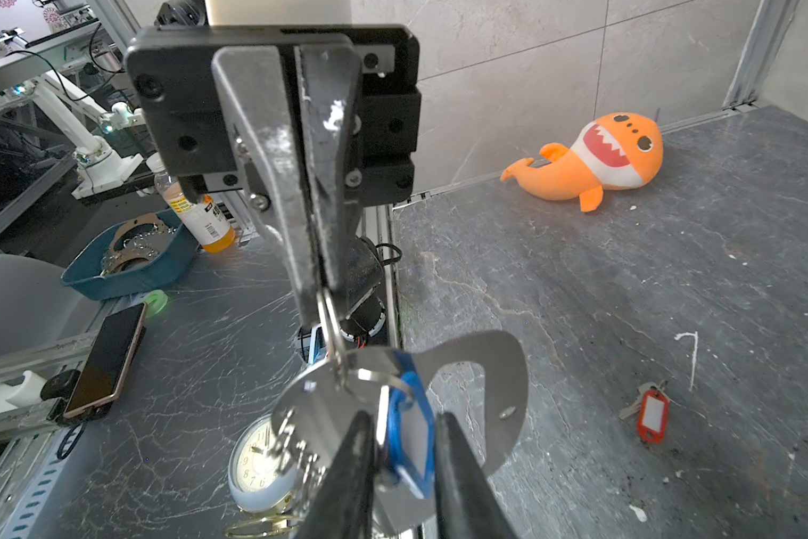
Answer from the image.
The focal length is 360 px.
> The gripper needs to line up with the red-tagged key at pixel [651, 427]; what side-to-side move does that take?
right 0.244 metres
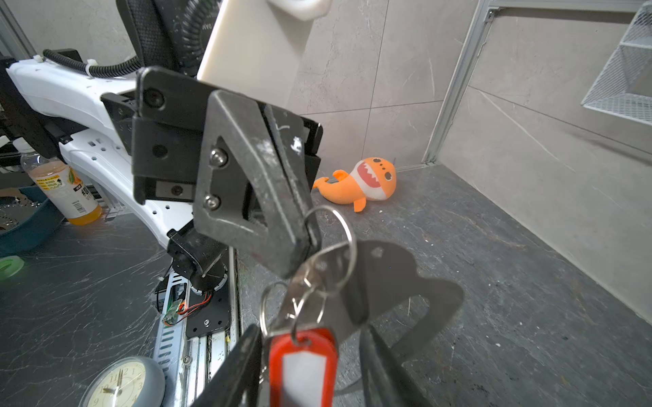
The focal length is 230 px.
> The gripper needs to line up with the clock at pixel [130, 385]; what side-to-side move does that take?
left 0.231 metres
